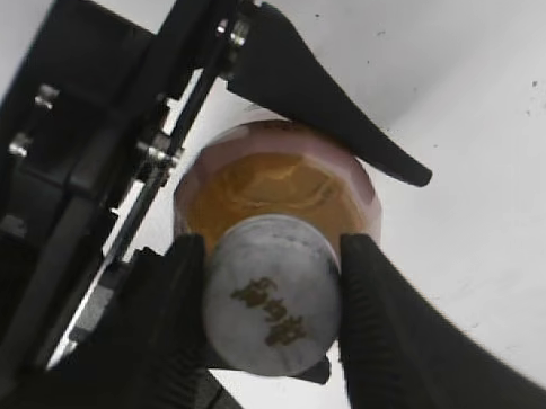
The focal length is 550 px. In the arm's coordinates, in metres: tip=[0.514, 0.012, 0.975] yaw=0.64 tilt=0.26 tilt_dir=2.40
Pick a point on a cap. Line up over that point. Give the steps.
Cap: at (272, 303)
Where the gripper would land: (275, 278)
Offset right in the image ≈ 0.000 m
Offset up in the image ≈ 0.001 m
Image right, in the arm's axes = (cos(yaw), sin(yaw)) = (cos(0.64), sin(0.64)) = (0.802, 0.597)
Image up, in the arm's axes = (-sin(yaw), cos(yaw)) = (-0.597, 0.802)
Move = offset right × image right + offset up × image up = 0.000 × (0.802, 0.597) + 0.001 × (-0.597, 0.802) = (-0.001, 0.001) m
Goal = tip + move = (0.514, 0.012) + (-0.001, 0.001) = (0.513, 0.013) m
Length of the move = √((-0.001)² + 0.001²) = 0.001 m
Lined up to begin with (within 0.02 m)? 0.001 < 0.02, so yes
